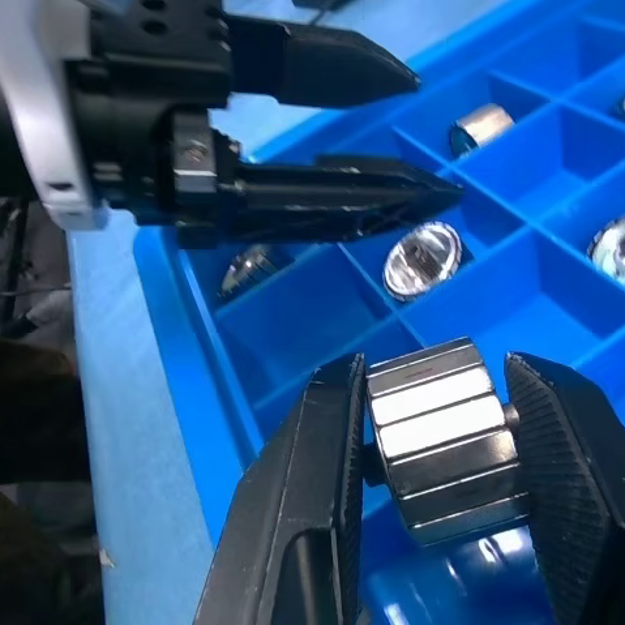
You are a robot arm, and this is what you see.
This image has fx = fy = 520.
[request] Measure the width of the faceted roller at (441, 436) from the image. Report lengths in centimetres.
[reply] 2.4
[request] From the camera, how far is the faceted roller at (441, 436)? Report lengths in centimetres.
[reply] 8.8
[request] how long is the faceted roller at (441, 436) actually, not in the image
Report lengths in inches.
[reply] 1.4
